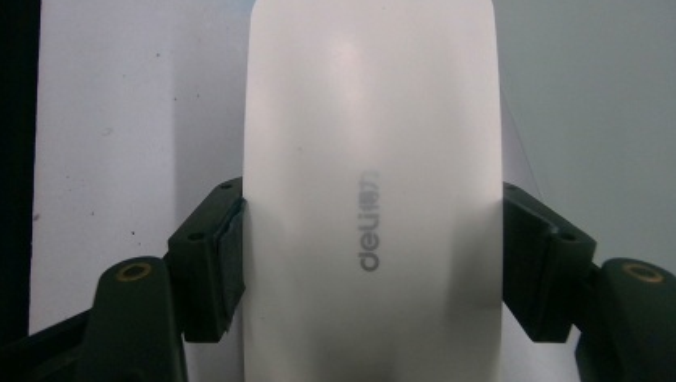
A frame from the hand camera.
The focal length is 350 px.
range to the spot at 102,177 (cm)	11.7
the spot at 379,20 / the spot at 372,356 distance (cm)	8.0
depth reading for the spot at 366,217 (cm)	8.3
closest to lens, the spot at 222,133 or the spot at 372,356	spot at 372,356
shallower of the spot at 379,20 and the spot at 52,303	spot at 379,20
